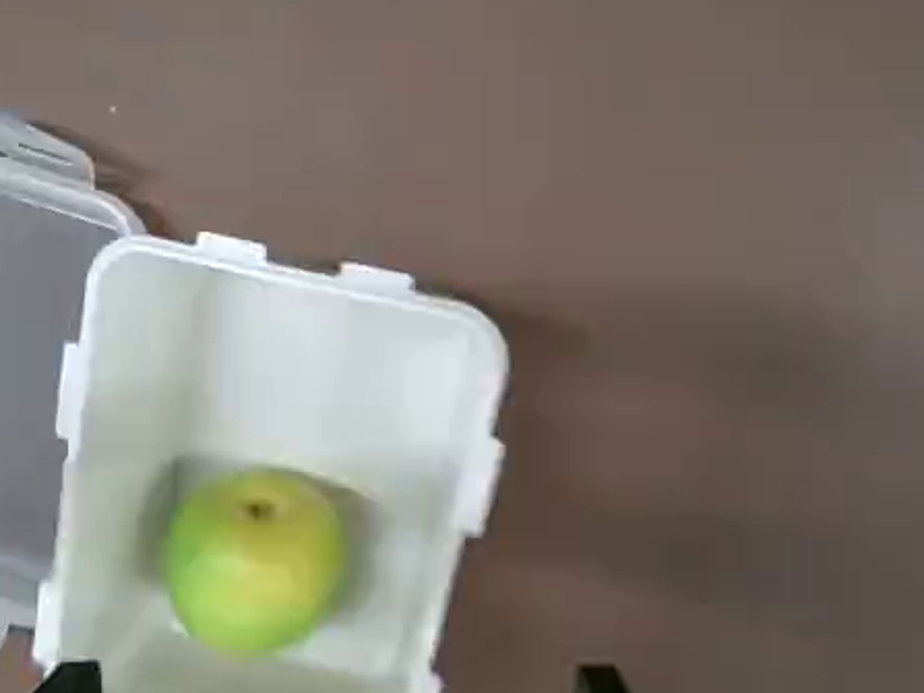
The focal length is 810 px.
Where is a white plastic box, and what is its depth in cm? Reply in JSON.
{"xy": [220, 358], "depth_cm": 38.7}
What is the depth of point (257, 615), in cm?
32.8
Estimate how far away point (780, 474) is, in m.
0.37
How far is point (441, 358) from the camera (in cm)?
37.5
